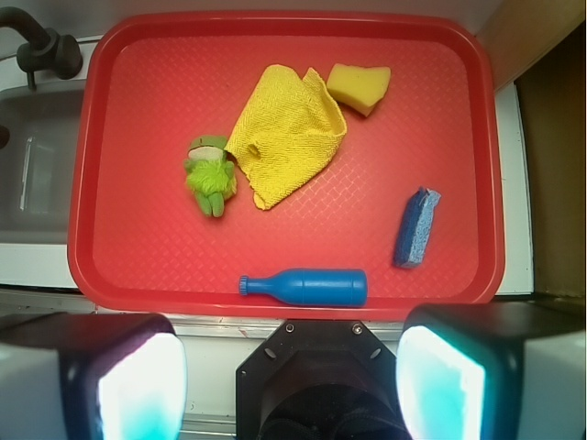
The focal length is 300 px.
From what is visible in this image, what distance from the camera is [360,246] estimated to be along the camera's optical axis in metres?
0.290

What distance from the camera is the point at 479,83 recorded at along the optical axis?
29.6 centimetres

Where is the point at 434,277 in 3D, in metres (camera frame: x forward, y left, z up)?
(0.282, -0.148, -0.050)

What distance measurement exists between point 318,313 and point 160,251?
0.540 ft

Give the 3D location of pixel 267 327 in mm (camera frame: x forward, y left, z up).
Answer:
(288, 11, -99)

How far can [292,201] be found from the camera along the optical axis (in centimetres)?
29.8

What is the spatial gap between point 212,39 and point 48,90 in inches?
8.17

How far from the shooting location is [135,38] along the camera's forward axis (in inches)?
12.96

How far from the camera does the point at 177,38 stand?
0.328m

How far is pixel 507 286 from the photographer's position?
0.928 ft

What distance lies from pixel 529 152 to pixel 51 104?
0.534 metres

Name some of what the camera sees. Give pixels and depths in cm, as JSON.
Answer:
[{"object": "blue sponge", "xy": [417, 226], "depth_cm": 26.3}, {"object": "blue bottle", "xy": [308, 288], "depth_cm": 26.3}, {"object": "yellow cloth", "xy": [289, 137], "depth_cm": 29.4}]

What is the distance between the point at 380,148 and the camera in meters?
0.302

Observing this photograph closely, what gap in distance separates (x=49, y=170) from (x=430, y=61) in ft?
1.441

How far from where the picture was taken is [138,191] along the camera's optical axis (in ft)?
1.011
